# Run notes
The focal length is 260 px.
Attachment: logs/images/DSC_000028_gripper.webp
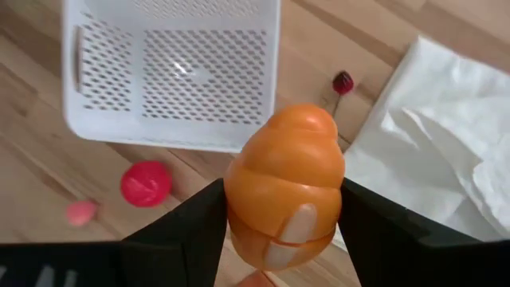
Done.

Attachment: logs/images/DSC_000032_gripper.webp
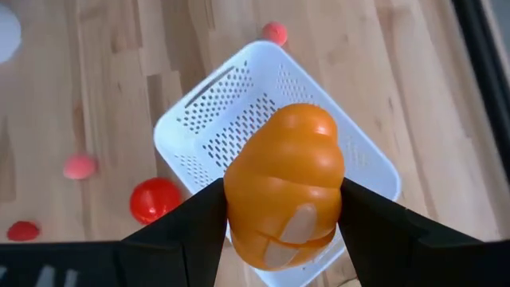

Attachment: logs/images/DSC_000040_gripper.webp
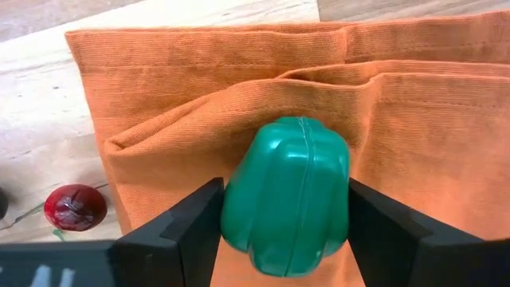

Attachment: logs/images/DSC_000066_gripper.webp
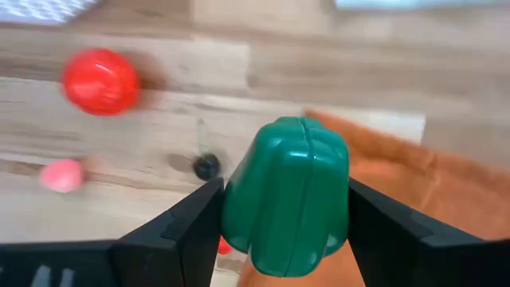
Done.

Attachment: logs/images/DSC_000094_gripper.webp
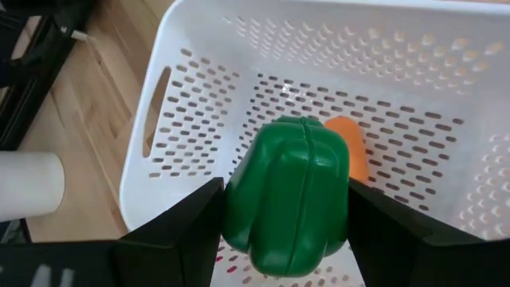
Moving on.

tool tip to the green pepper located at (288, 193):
1 in
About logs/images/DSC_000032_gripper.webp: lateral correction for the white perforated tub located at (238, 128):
left
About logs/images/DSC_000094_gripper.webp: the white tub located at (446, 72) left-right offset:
right by 3 in
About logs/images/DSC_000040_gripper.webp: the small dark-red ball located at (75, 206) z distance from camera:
4 in
